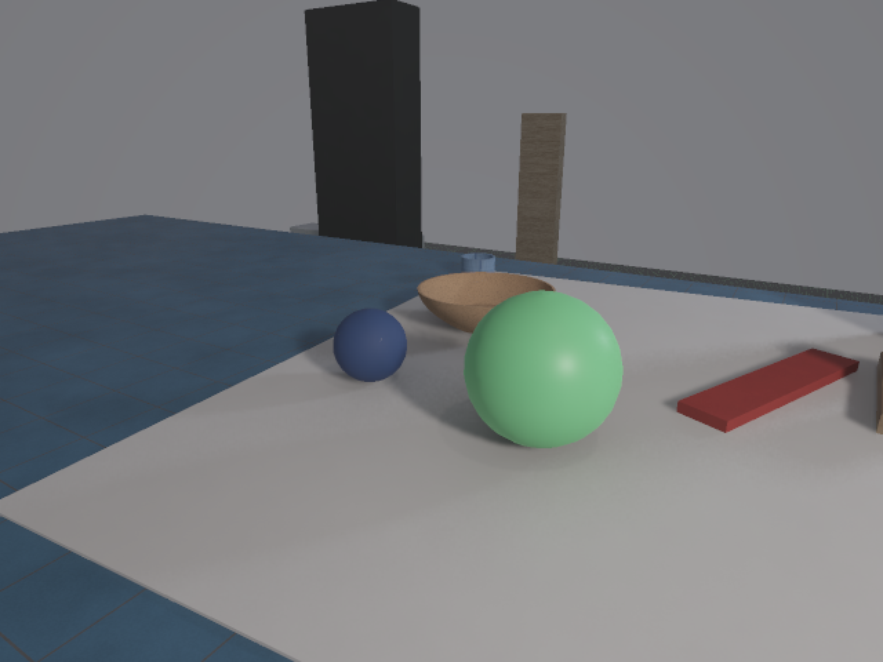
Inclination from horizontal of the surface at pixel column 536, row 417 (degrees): 77
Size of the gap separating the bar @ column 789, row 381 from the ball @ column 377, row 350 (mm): 139
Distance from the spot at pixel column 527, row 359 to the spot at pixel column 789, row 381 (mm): 174
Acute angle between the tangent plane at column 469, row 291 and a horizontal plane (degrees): 46
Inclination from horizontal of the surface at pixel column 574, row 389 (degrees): 81
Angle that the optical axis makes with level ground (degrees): 19
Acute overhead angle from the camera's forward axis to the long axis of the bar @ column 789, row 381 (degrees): 56
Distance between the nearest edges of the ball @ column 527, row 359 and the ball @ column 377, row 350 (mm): 52
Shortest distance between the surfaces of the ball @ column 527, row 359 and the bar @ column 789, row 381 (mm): 48
